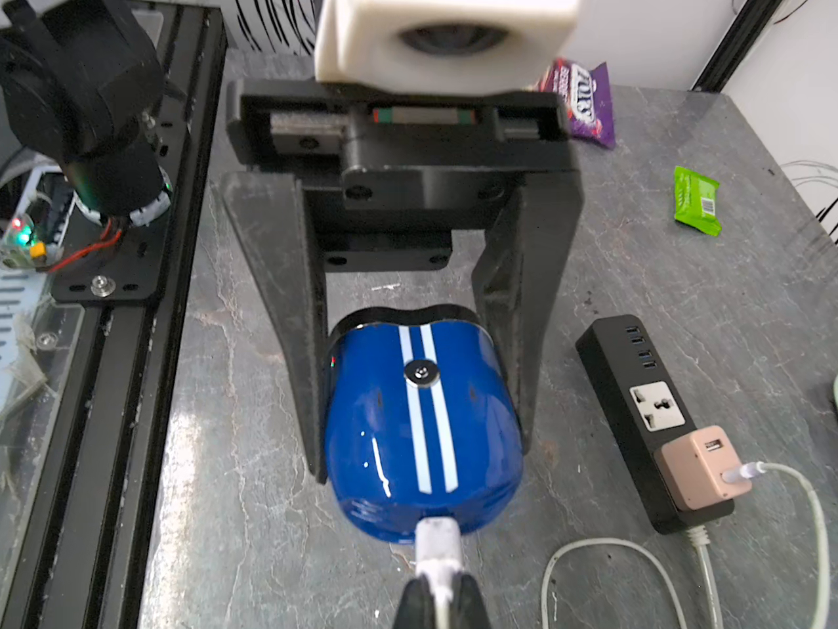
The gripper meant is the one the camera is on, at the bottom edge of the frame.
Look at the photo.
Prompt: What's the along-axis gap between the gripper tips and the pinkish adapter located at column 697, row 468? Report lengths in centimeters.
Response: 15.4 cm

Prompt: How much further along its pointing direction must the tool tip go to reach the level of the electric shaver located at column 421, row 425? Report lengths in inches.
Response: 1.2 in

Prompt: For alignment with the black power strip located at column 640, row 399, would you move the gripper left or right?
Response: right

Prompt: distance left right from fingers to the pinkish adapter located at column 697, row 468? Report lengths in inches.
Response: 6.3 in to the right

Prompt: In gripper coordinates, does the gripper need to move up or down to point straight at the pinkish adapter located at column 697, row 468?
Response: down

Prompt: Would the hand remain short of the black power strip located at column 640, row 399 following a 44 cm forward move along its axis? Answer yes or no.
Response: no

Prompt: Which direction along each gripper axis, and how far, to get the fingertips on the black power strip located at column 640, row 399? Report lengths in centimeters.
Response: 15.3 cm to the right, 9.7 cm down, 22.6 cm forward

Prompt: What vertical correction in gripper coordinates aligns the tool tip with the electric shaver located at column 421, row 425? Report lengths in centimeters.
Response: 2.0 cm up

